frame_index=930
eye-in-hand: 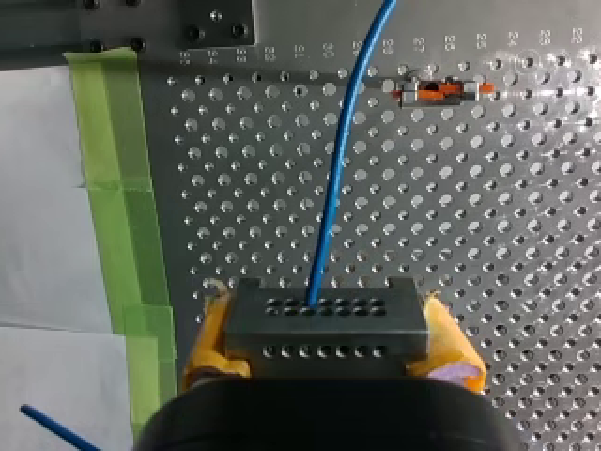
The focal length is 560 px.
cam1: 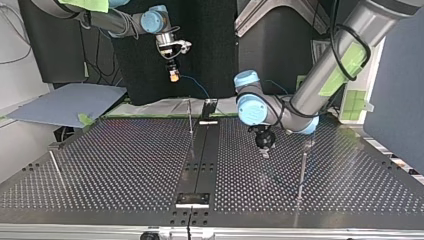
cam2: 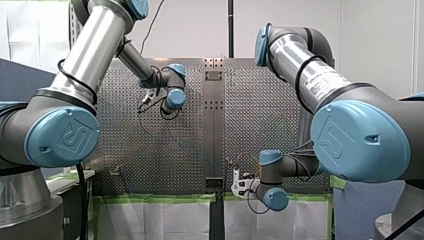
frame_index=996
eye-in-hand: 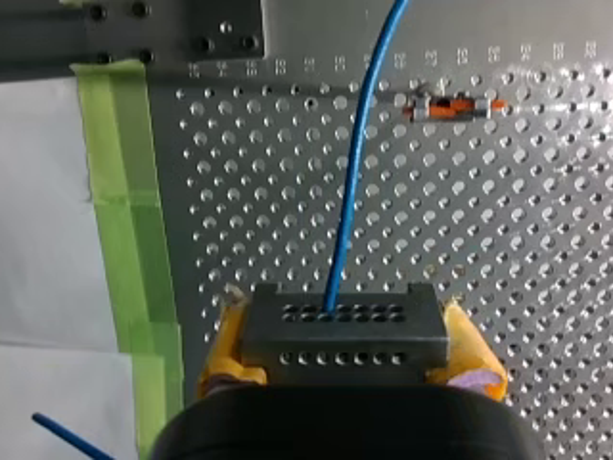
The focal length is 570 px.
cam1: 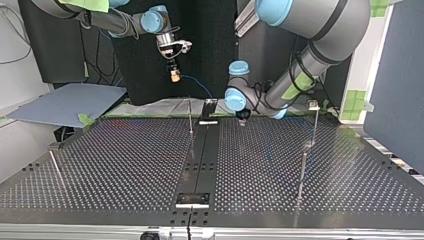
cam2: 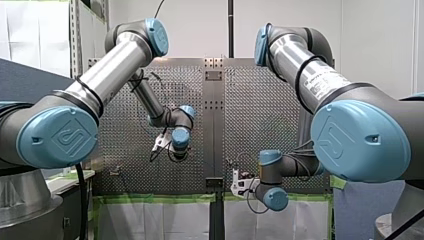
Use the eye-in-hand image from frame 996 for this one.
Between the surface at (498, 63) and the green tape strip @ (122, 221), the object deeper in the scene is the green tape strip @ (122, 221).
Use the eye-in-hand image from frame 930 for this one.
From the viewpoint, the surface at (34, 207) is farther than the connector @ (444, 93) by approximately 21 cm.
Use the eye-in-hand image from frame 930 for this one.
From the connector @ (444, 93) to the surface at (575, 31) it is 19 cm.
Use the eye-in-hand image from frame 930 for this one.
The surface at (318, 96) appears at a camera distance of 39 cm.
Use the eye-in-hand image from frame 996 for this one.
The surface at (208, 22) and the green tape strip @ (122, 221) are 16 cm apart.
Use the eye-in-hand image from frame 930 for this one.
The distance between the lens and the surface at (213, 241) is 43 cm.
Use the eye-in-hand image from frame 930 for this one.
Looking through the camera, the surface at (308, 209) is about 41 cm away.
